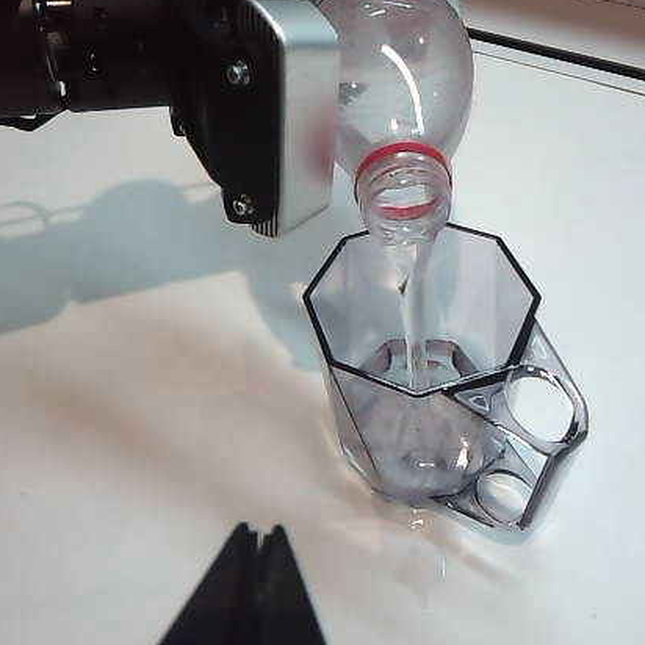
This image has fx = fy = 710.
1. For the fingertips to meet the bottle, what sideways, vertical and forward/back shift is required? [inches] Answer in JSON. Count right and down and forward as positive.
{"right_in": 1.0, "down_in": -1.2, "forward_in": 8.0}
